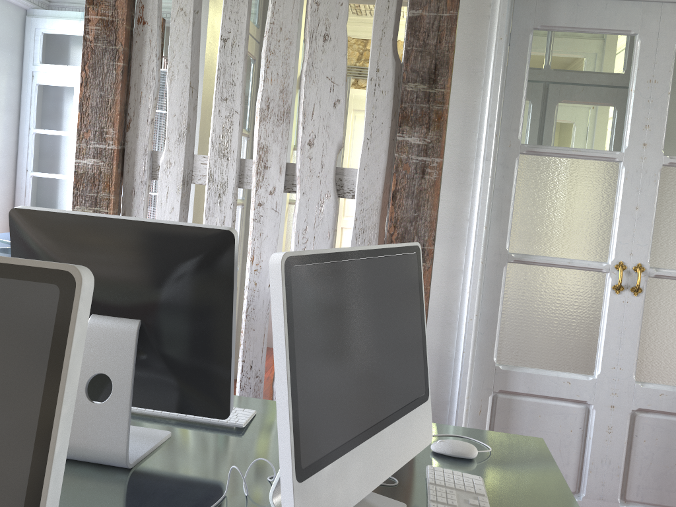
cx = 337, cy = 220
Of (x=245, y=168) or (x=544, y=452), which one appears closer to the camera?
(x=544, y=452)

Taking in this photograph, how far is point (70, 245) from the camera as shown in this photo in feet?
3.89

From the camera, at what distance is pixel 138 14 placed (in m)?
2.34

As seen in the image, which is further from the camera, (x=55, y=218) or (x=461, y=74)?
(x=461, y=74)

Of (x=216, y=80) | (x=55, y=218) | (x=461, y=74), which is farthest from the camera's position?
(x=216, y=80)

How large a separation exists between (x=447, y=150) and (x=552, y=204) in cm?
44

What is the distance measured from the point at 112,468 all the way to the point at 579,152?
1.83 meters

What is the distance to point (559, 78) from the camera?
2.17 meters

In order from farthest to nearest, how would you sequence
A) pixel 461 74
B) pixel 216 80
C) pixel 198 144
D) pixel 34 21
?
pixel 34 21
pixel 198 144
pixel 216 80
pixel 461 74

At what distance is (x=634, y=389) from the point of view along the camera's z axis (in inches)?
85.4

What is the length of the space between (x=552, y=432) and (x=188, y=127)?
185 cm

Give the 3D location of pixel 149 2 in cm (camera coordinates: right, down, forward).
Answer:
(-75, -87, 233)

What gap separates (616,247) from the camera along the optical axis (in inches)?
84.9

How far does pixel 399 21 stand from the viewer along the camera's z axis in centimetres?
223

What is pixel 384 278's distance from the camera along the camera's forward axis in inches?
42.8

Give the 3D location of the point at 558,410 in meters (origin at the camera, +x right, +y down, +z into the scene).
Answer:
(0.84, 0.72, 2.22)

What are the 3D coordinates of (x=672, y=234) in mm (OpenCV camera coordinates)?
(1227, 51, 2144)

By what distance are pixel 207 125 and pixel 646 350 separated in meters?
2.05

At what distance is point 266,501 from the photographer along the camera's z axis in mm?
1070

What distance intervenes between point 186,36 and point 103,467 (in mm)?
1700

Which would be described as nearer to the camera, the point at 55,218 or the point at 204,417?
the point at 55,218

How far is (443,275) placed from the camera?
7.20 feet

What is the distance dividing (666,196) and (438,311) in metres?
0.93
